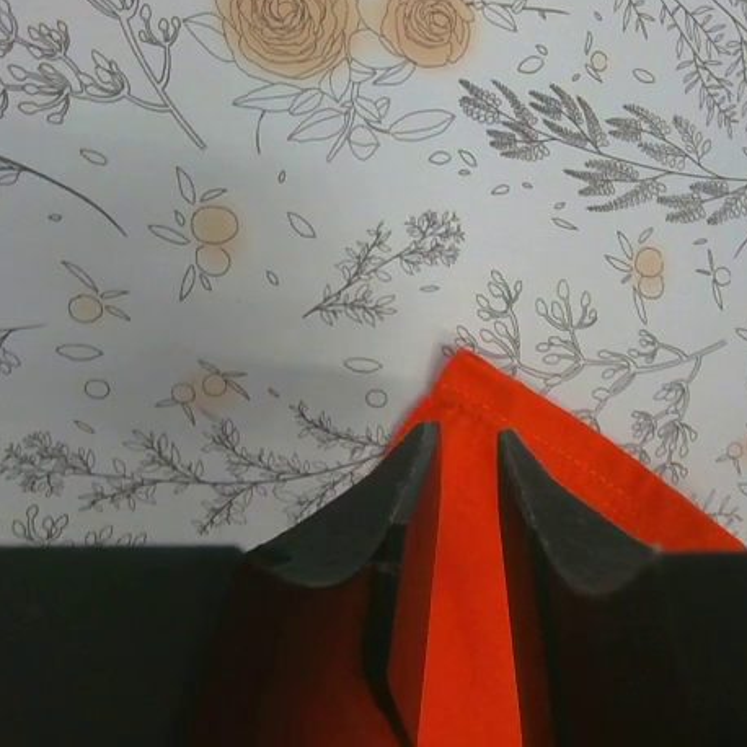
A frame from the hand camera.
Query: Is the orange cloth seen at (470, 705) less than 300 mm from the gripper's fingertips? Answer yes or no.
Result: Yes
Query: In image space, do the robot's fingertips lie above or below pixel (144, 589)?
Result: Above
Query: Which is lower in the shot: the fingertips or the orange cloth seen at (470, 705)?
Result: The orange cloth seen at (470, 705)
